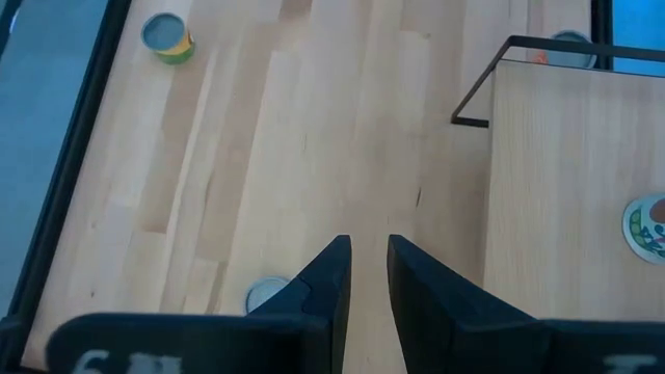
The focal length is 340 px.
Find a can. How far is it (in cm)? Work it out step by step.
Position in the image: (164, 32)
Opposite edges: (155, 52), (184, 23)
Size in pixels = √((184 − 155)² + (52 − 23)²) = 41 px
Real size ≈ 6.1 cm
Distance from the camera = focal length × real size ÷ size in pixels = 340 × 6.1 ÷ 41 = 50.6 cm
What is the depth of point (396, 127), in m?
0.477
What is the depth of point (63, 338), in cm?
3.6
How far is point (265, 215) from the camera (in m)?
0.456
